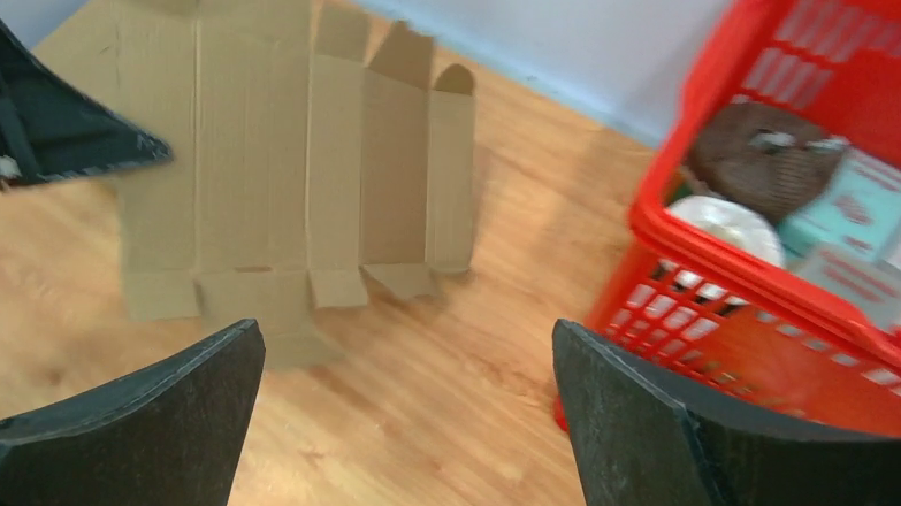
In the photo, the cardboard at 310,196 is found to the left of the gripper.
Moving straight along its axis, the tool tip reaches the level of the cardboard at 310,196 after 22.4 cm.
